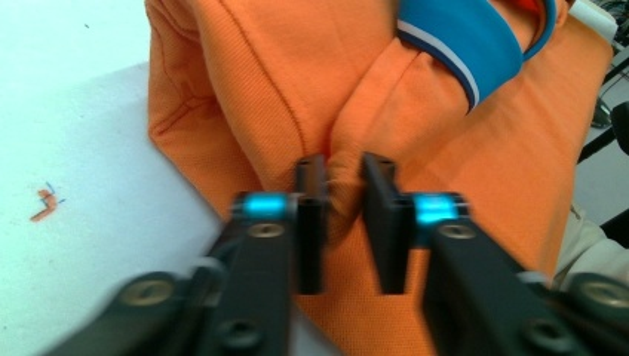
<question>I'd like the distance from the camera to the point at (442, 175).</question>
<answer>16.3 centimetres</answer>
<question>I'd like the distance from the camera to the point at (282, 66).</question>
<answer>9.5 centimetres</answer>
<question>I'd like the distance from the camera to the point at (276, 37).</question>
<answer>9.5 centimetres</answer>
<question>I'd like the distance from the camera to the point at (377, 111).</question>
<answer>10.8 centimetres</answer>
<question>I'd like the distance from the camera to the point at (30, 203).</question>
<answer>10.2 centimetres</answer>
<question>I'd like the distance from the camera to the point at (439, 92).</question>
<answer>12.6 centimetres</answer>
